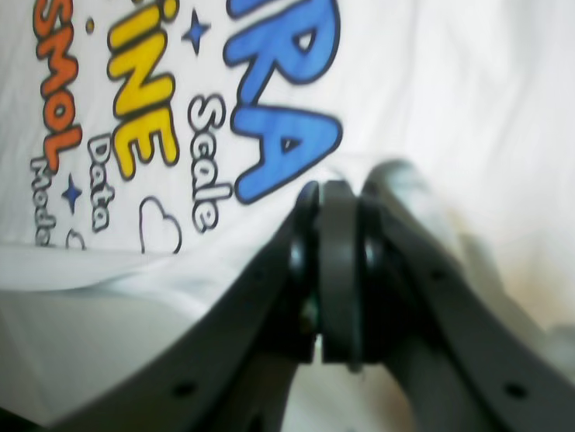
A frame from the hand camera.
> which of the point at column 534, row 42 and the point at column 202, row 266 does the camera see from farther away
Tell me briefly.
The point at column 202, row 266, by depth.
> Pick the farther one: the point at column 334, row 292 or the point at column 56, row 322. Answer in a sentence.
The point at column 56, row 322 is further.
> Give me the range from the camera to the point at column 251, row 325. Give it in mm. Answer in a sentence.
I'd estimate 73 mm.
> Find the distance between the point at column 553, row 31 and the point at column 181, row 47. Give it in mm. Tell me briefly.
Just about 216 mm.
> Based on this photo, what's the distance between the point at column 251, row 325 and the point at column 56, row 322, in mm? Tell me briefly.
About 394 mm.
> Please report the distance between the lens and the point at column 181, row 47. Give it in mm. Answer in a sentence.
I'd estimate 285 mm.
